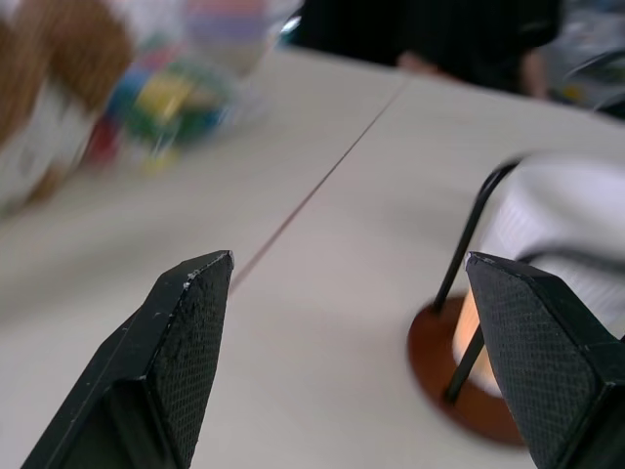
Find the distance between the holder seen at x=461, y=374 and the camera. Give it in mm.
192
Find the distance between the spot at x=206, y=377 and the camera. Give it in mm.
80
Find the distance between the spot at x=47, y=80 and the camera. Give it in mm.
263
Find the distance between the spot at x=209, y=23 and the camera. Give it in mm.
479
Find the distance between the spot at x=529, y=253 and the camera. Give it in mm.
161
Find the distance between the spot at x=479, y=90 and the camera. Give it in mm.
626
